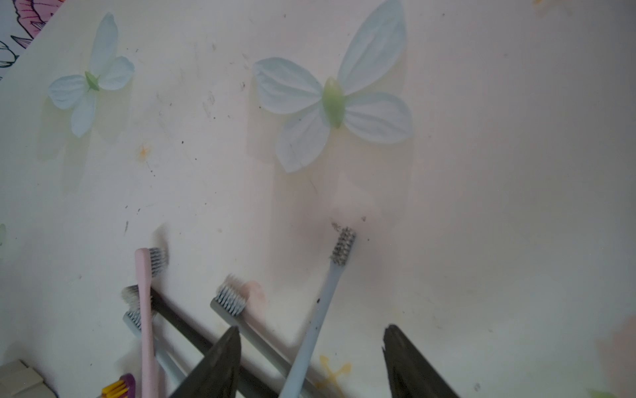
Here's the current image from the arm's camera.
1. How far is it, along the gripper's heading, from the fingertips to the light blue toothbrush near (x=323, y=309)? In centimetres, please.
3.2
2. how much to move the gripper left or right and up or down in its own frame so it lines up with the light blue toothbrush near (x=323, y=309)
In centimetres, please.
right: 0.6 and down: 2.4
